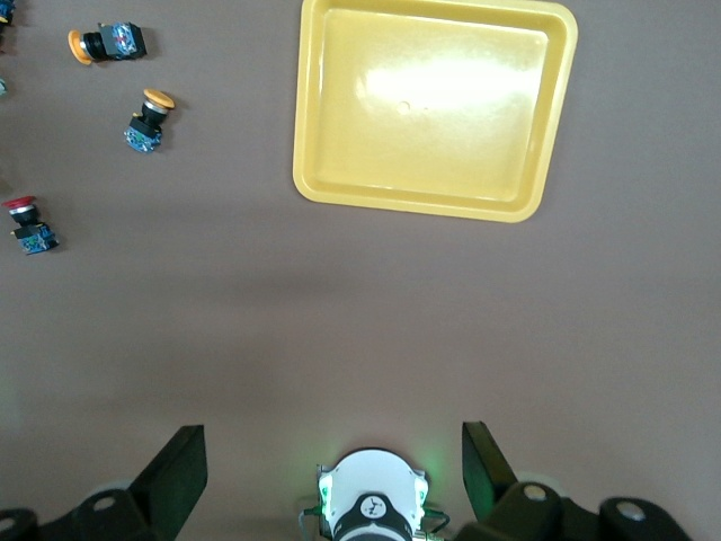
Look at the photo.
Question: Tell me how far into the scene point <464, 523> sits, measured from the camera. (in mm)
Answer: 782 mm.

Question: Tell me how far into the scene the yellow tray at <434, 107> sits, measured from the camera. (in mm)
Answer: 571 mm.

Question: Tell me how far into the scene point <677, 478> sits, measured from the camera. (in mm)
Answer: 735 mm.

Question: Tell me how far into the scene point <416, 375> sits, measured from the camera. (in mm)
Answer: 694 mm.

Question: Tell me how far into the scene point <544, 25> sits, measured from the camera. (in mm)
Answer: 528 mm.

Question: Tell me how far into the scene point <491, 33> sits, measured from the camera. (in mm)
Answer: 541 mm.

